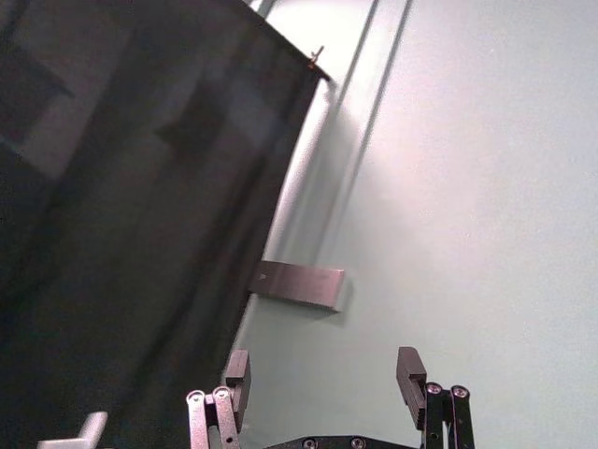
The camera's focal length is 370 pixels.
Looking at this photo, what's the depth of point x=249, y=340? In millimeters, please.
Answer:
That's 927 mm.
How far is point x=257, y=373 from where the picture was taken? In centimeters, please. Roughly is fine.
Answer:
About 87 cm.
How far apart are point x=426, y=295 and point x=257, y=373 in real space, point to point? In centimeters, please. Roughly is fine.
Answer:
roughly 43 cm
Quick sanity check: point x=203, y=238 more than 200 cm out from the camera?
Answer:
no
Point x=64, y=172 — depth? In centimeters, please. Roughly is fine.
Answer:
Estimated at 74 cm.
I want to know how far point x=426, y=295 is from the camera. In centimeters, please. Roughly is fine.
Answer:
Somewhere near 73 cm.
